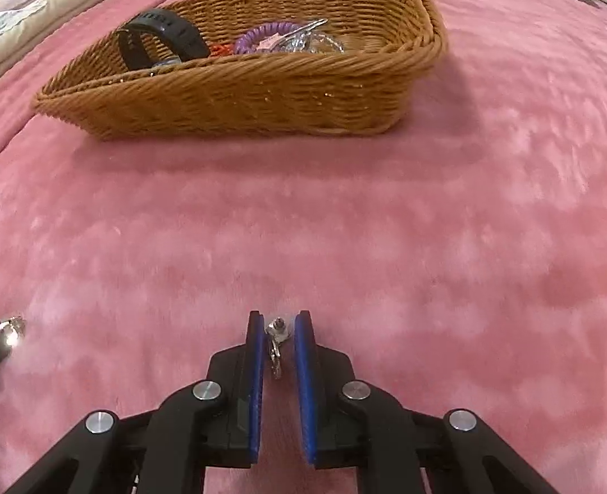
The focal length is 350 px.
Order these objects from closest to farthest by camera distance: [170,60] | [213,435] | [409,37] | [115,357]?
[213,435] < [115,357] < [409,37] < [170,60]

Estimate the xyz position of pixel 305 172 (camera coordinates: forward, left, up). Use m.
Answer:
(0.175, -0.001, 0.038)

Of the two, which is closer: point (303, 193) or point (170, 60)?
point (303, 193)

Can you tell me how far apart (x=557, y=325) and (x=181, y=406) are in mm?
137

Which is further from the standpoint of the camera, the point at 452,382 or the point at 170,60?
the point at 170,60

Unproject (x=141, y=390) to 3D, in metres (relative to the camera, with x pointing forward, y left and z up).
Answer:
(0.119, 0.064, -0.058)

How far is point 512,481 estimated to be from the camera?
47mm

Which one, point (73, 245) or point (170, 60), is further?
point (170, 60)

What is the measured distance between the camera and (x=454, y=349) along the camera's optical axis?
0.376 ft

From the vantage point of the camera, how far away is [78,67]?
221mm

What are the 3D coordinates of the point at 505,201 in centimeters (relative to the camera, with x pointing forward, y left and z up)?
(14.7, -9.9, 2.1)

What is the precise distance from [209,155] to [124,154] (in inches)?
2.89

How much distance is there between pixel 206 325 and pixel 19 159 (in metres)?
0.295

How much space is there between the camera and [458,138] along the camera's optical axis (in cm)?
17.4

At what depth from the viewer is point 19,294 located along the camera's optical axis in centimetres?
15.6

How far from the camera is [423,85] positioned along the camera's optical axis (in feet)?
0.683

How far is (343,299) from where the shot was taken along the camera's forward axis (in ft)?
0.434

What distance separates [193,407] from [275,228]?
97mm

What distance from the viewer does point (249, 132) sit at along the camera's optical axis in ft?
0.659

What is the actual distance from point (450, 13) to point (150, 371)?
0.421m

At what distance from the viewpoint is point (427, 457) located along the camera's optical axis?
2.48 inches

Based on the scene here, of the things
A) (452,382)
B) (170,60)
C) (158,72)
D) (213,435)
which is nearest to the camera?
(213,435)
